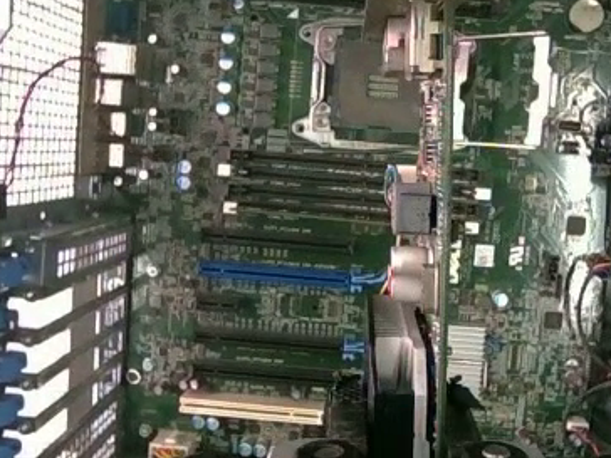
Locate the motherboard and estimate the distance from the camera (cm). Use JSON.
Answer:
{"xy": [506, 227], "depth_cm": 38.3}

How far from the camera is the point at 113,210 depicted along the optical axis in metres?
0.399

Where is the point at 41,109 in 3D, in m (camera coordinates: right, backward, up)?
(-0.126, -0.326, 0.058)

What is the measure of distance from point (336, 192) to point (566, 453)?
213 mm

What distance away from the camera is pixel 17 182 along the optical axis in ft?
1.022

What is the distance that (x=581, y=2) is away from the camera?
1.176ft

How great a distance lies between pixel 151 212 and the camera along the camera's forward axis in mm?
407

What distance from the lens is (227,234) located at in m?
0.400

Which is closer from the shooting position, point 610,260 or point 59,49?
point 59,49

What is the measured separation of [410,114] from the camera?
1.247ft

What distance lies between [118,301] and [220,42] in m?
0.163

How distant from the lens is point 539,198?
0.379 meters

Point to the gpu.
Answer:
(400, 396)

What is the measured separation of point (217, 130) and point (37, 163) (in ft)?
0.346

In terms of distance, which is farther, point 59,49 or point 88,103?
point 88,103

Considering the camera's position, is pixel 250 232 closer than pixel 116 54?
No

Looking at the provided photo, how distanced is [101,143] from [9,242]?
100mm

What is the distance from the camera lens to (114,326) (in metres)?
0.399

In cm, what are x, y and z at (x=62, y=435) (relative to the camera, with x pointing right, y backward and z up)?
(-12.0, -34.5, -10.2)
